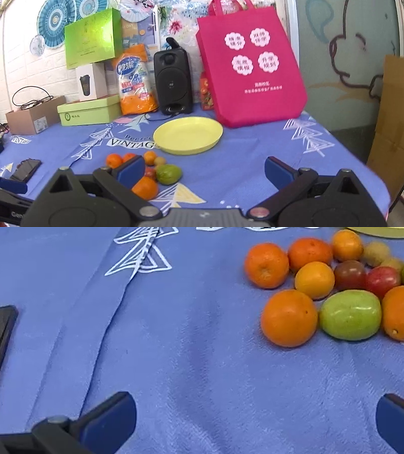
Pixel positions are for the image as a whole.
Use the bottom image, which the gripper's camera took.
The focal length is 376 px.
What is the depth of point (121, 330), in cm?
31.1
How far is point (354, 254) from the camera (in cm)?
34.8
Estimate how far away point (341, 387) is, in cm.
24.2
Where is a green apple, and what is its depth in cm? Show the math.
Location: (350, 315)
Edge pixels: (319, 315), (381, 315)
Span in pixels = 381 - 319 = 62 px
Physical span: about 4.6 cm
Depth = focal length * physical span / span in pixels = 376 * 4.6 / 62 = 27.9 cm
